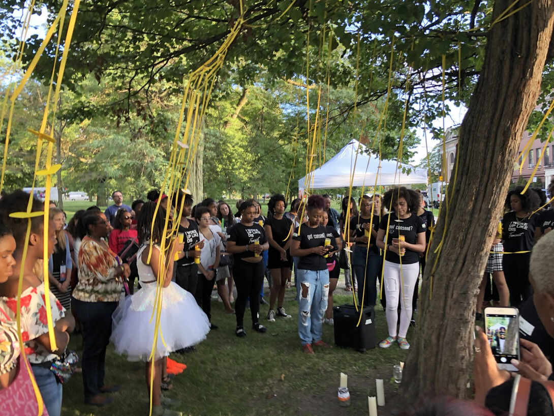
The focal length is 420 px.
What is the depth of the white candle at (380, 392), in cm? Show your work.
Edge pixels: (379, 379), (381, 406)
True size ≈ 24.7 cm
Apparent size = sqrt((381 - 379)^2 + (406 - 379)^2) = 27 px
Distance = focal length * true size / apparent size = 420 * 24.7 / 27 = 384.2 cm
